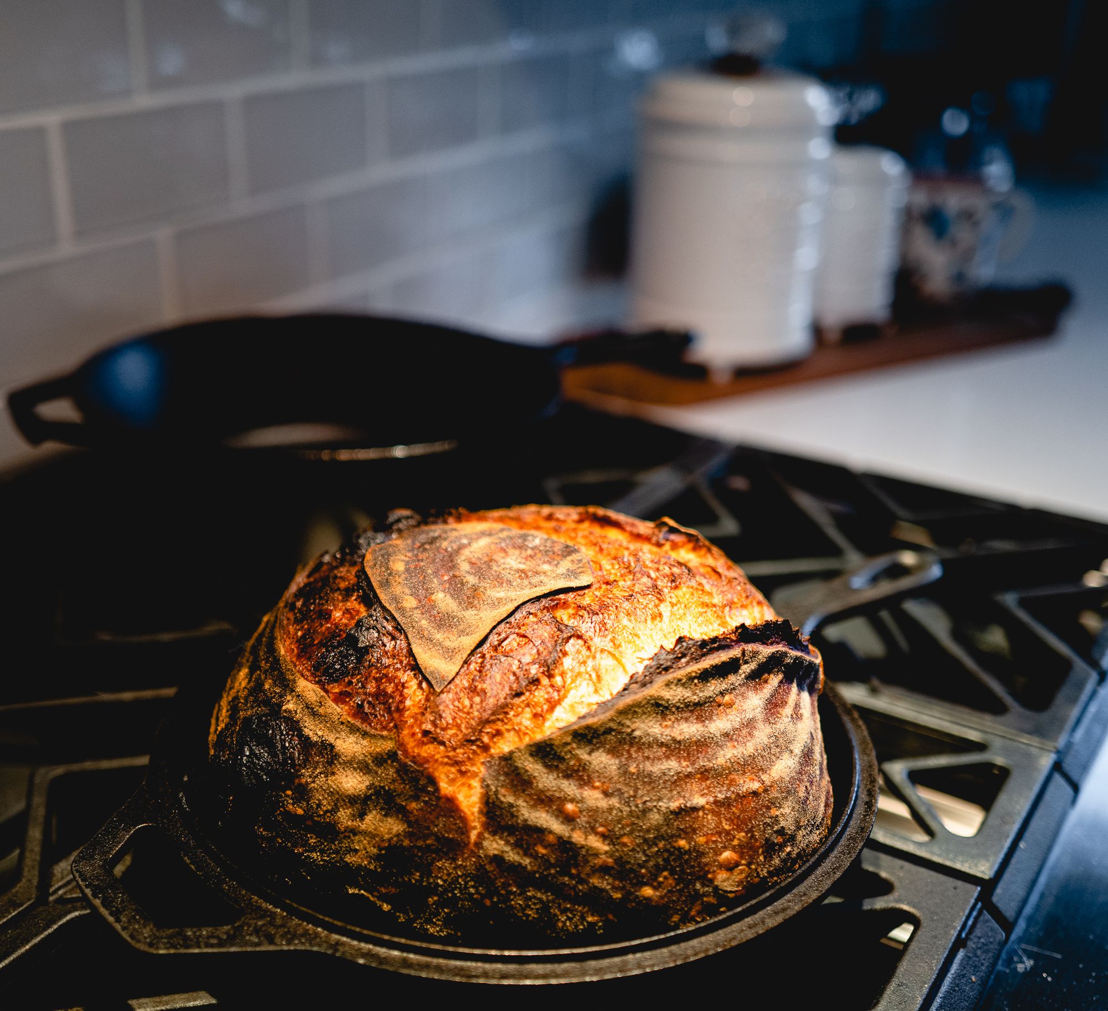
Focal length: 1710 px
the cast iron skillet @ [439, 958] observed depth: 65.0 cm.
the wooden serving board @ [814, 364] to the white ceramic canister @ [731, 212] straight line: 14.4 cm.
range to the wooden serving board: 127.9 cm.
